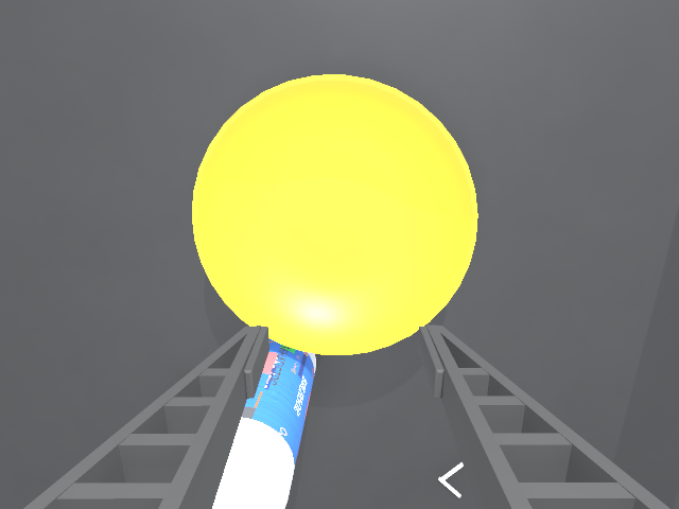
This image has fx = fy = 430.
[request] Which of the bottle at (268, 434) and the hex key at (448, 475) is the camera farther from?
[reply] The hex key.
[request] I need to know if the bowl at (334, 214) is closer than 20 cm to the camera. Return a boolean.
[reply] False
[request] Camera-to-point at (174, 30) range?
[reply] About 30.1 cm.
[request] Estimate the distance between the camera and the point at (425, 151).
[reply] About 29.1 cm.
[request] Judge whether the point at (31, 175) lies more than 10 cm away from the camera. Return a boolean.
[reply] True
[request] Does the point at (520, 34) appear deeper in the image than the point at (316, 484)? Return a boolean.
[reply] False
[request] distance from camera to the point at (71, 227)?
[reply] About 34.7 cm.
